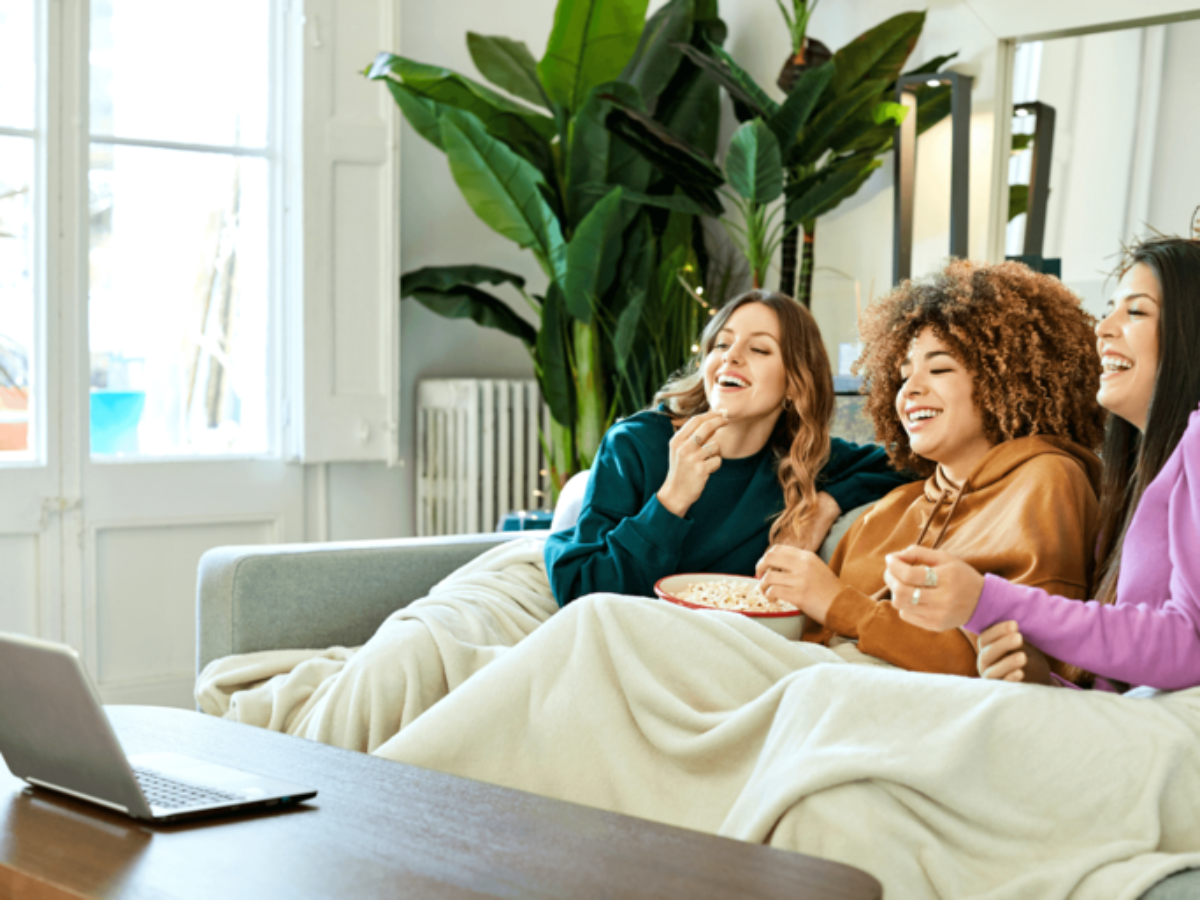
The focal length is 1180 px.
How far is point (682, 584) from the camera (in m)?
1.912
